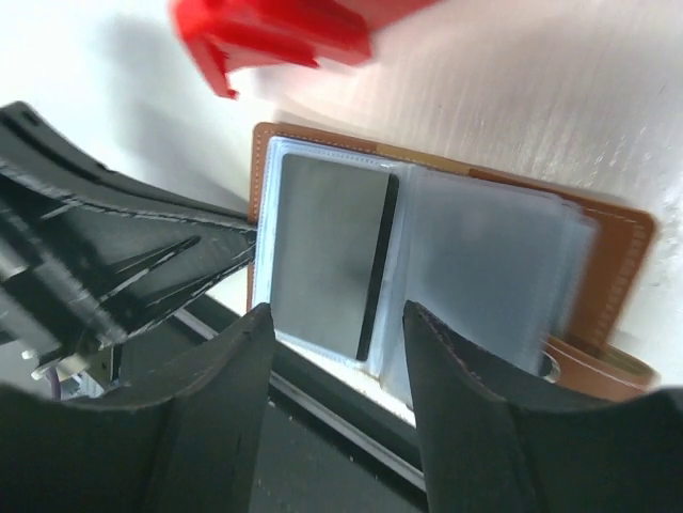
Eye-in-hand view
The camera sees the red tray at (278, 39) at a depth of 0.13 meters.
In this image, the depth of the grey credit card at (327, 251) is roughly 0.18 meters.
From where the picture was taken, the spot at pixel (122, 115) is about 0.26 meters away.
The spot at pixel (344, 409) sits 0.22 meters from the camera.
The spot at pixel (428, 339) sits 0.11 meters from the camera.
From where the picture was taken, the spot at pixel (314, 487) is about 0.23 meters away.
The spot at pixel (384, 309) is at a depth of 0.18 meters.
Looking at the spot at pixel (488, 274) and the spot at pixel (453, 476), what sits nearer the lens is the spot at pixel (453, 476).
